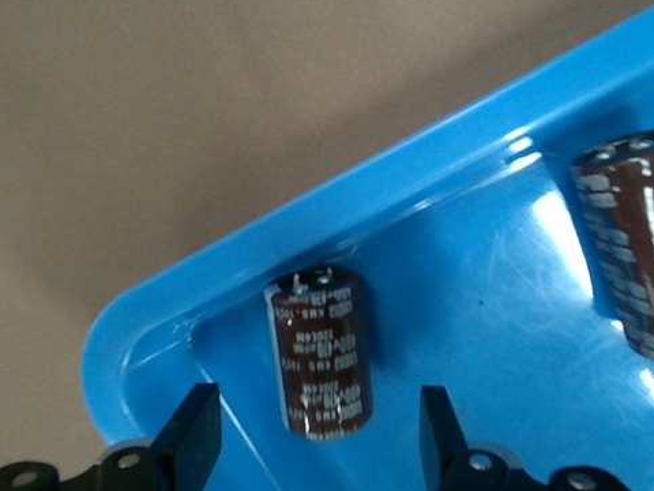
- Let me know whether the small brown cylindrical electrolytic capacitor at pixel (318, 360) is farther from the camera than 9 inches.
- No
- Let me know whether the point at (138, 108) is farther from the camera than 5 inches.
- Yes
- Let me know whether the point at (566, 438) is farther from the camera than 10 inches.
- No
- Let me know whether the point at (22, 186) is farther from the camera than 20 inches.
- No
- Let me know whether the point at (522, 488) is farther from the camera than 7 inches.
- No
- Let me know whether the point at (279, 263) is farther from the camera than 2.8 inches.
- Yes
